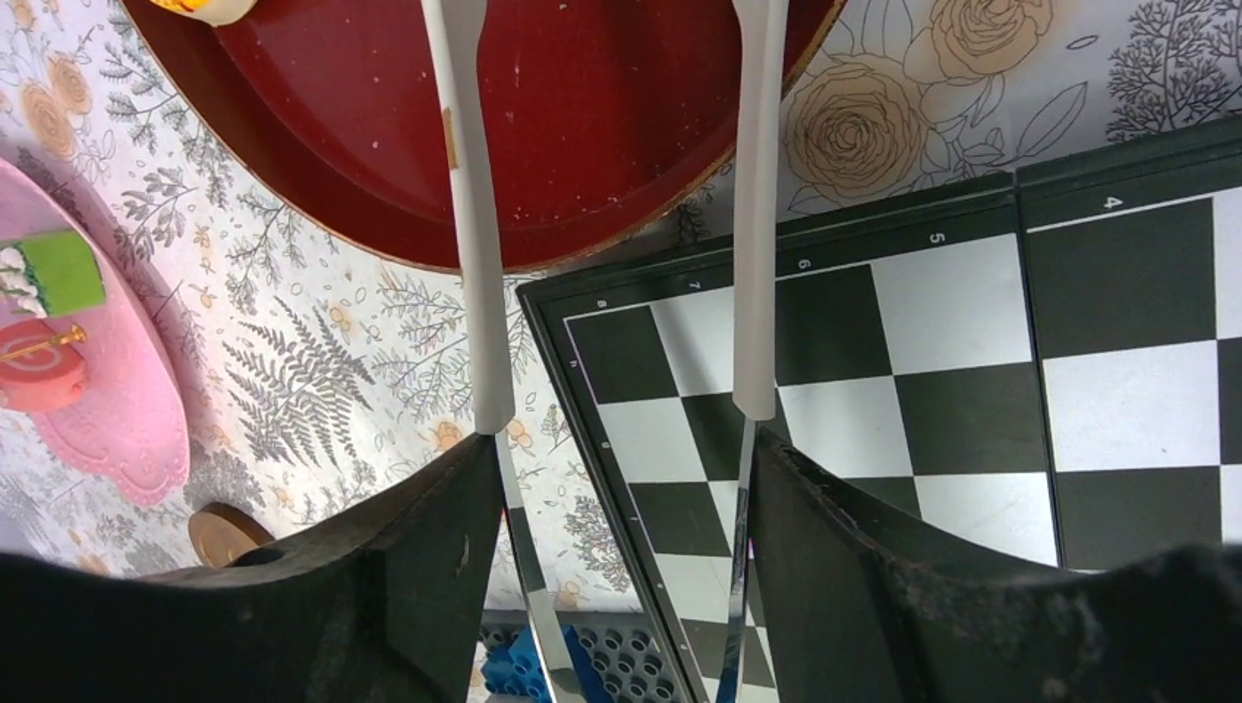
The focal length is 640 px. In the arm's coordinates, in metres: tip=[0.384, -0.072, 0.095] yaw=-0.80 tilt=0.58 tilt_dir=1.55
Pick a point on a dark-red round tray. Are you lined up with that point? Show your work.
Dark-red round tray: at (303, 81)
Spot straight below the gripper: (715, 326)
Error right in the picture ≈ -0.183 m
Error up in the picture ≈ 0.070 m
Picture right, in the arm's axes = (cos(yaw), sin(yaw)) = (cos(-0.80), sin(-0.80)) = (0.697, -0.717)
Picture up, in the arm's axes = (-sin(yaw), cos(yaw)) = (0.717, 0.697)
Move = error right × picture right + error up × picture up = -0.183 × (0.697, -0.717) + 0.070 × (0.717, 0.697) = (-0.077, 0.180) m
Target = tip + move = (0.384, -0.072) + (-0.077, 0.180) = (0.307, 0.108) m
Length of the move = √((-0.077)² + 0.180²) = 0.196 m
Lined up (within 0.02 m)? 0.196 ≥ 0.02, so no
